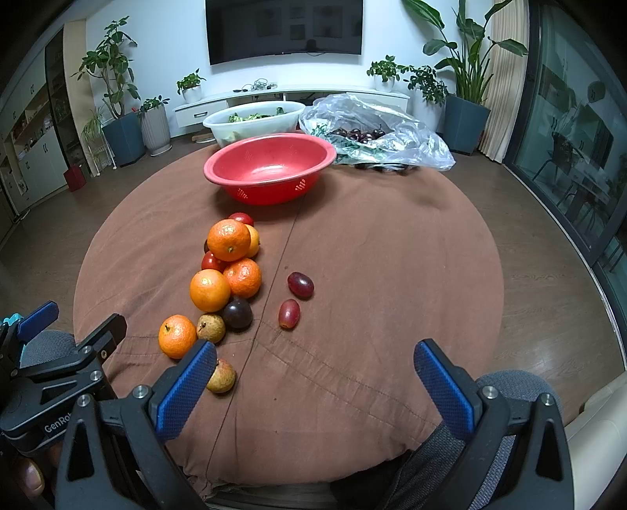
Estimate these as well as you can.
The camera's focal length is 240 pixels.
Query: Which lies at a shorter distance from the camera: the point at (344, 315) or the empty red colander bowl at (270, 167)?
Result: The point at (344, 315).
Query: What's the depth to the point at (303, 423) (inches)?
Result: About 6.0 in.
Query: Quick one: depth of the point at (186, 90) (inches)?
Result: About 55.3 in.
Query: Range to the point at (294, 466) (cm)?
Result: About 13.0 cm.
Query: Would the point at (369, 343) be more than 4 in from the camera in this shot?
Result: Yes.
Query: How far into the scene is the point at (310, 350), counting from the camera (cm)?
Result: About 19.1 cm.
